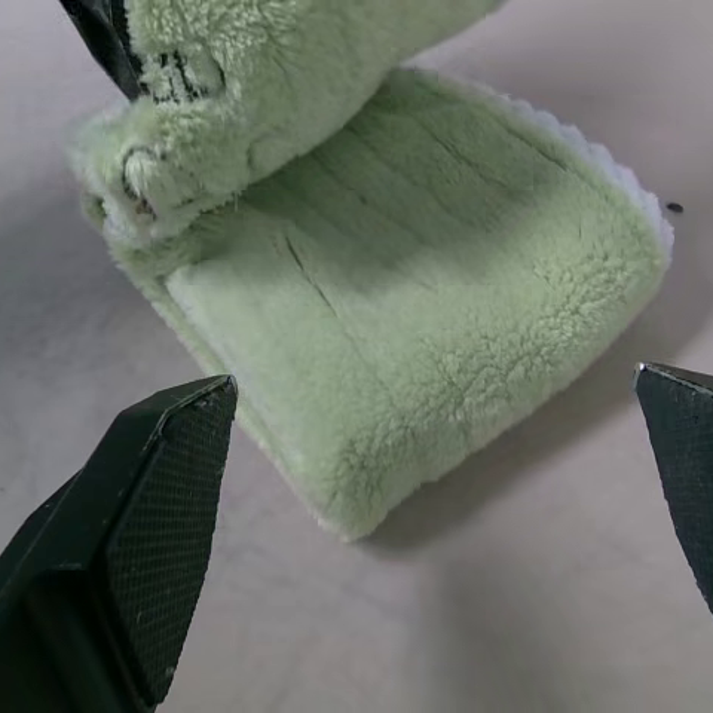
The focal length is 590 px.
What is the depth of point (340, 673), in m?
0.130
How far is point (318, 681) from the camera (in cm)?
13.0
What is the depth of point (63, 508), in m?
0.062
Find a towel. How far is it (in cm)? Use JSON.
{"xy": [419, 297], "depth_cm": 14.4}
